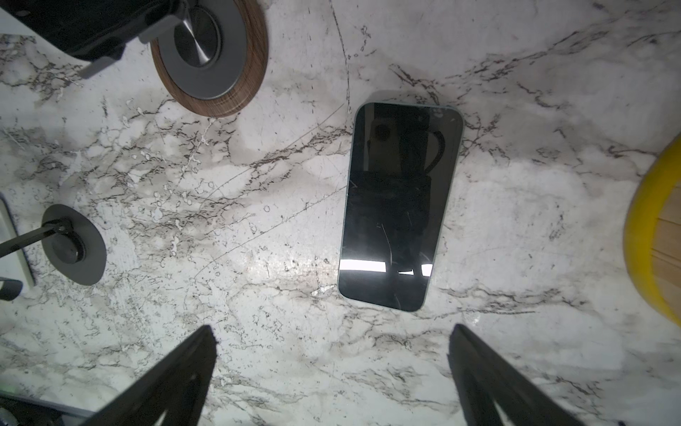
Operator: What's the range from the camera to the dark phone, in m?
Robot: 0.160 m
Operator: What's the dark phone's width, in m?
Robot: 0.070 m
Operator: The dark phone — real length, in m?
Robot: 0.144 m
